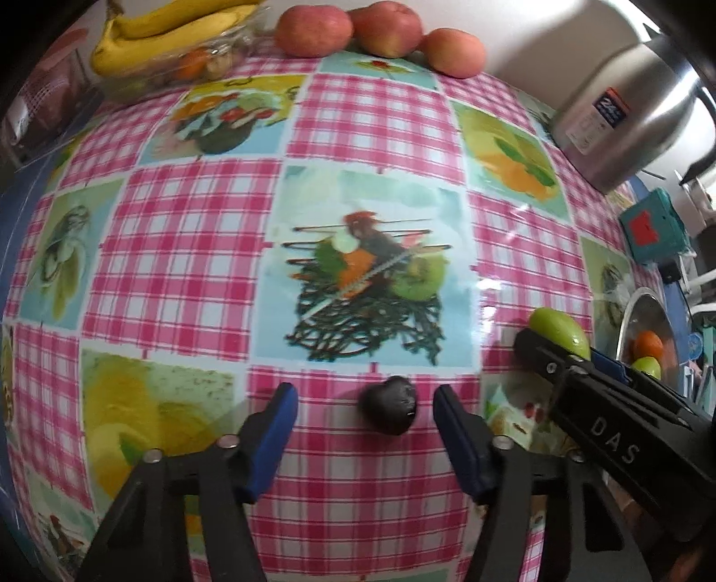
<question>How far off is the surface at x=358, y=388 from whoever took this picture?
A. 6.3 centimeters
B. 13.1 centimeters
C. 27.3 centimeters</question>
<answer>B</answer>
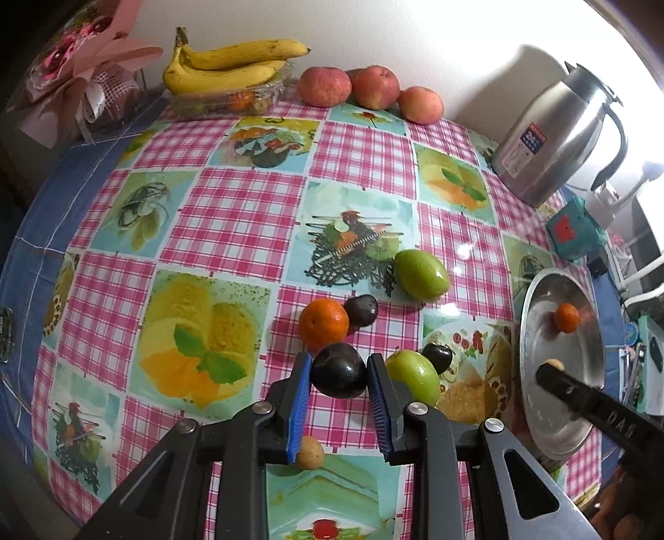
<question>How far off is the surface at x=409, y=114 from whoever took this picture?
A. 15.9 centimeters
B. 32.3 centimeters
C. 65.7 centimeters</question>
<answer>B</answer>
